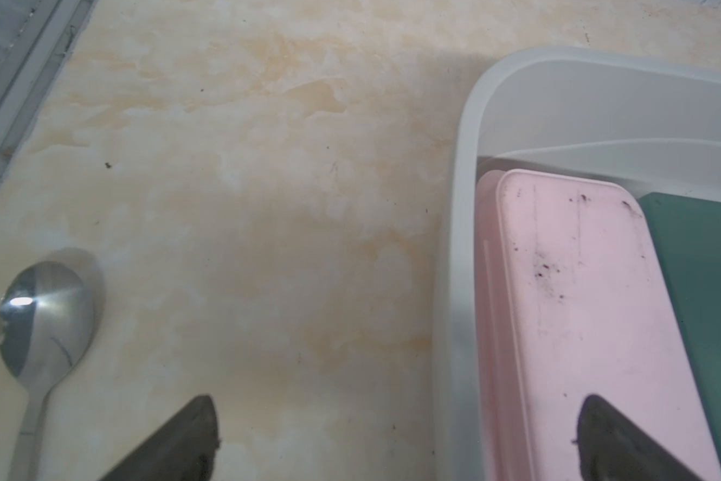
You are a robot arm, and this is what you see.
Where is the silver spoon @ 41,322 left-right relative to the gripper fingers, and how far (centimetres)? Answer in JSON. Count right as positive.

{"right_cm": -14.3}

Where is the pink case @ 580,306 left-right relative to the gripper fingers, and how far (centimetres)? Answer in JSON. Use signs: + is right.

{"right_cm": 8.5}

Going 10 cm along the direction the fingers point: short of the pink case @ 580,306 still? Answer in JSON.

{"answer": false}

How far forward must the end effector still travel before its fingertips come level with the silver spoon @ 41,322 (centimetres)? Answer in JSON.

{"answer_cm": 5.1}

